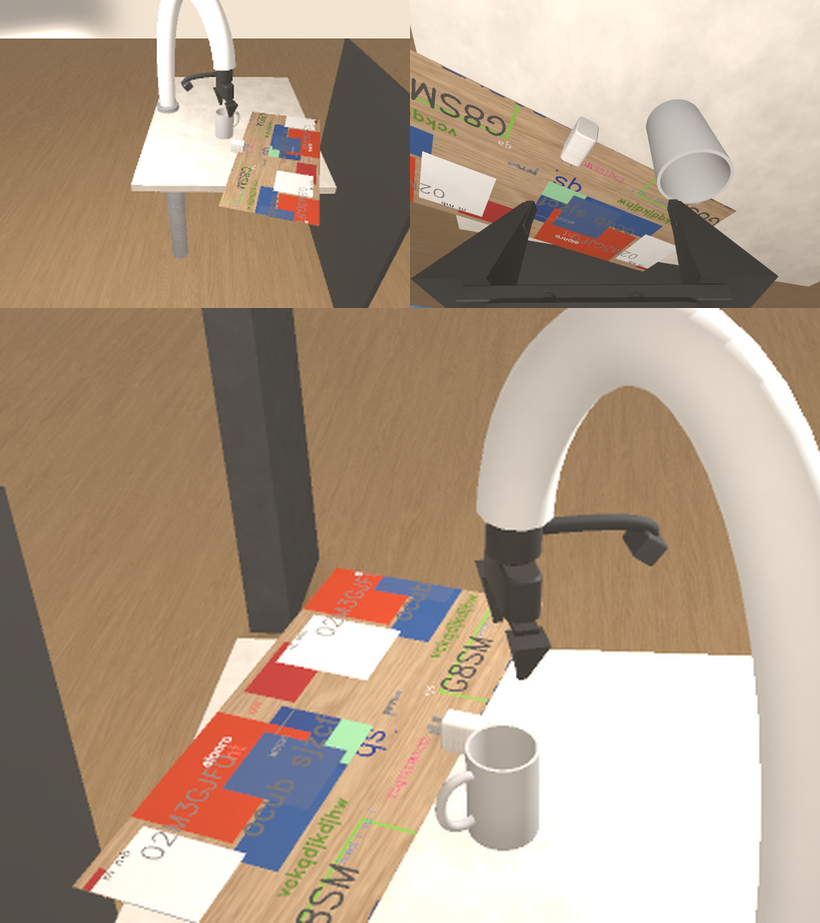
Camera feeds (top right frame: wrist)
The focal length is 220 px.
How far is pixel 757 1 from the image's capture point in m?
0.186

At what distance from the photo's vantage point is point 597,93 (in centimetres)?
23.9

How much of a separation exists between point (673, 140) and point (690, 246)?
4.18 inches

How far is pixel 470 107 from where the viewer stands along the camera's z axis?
0.819 feet

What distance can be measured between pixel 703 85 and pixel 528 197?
0.296 m

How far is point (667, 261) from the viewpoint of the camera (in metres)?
0.472

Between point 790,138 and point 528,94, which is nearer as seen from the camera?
point 528,94

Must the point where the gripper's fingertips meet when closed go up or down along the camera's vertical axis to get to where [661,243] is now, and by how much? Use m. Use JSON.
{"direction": "down", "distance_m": 0.143}

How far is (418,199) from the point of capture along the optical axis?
352 millimetres

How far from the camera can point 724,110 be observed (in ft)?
0.821

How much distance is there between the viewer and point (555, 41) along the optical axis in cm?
20.8

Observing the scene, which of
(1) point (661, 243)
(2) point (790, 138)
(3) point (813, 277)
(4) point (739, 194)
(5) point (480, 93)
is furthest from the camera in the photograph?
(3) point (813, 277)

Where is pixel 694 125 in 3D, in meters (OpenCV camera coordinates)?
(0.072, -0.025, 0.197)

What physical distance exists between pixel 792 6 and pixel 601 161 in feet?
0.813

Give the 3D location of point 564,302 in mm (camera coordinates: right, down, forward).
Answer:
(-18, 54, 79)

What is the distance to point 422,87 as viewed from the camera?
9.28 inches

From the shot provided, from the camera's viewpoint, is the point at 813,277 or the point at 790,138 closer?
the point at 790,138

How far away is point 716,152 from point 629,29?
135 mm

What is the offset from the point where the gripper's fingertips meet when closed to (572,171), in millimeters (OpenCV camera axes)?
(-52, -7, 173)

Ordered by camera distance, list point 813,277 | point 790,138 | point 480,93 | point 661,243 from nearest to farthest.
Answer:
point 480,93 → point 790,138 → point 661,243 → point 813,277

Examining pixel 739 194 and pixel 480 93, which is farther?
pixel 739 194

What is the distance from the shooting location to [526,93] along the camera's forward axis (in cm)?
24.0

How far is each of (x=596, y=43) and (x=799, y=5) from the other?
181 millimetres

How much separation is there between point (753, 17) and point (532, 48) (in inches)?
8.11

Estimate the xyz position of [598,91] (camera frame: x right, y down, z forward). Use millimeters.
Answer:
(-19, -68, 238)

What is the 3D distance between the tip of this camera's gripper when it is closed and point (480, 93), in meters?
0.200

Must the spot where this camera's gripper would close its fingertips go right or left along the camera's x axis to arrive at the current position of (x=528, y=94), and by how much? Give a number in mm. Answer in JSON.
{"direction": "left", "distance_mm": 88}
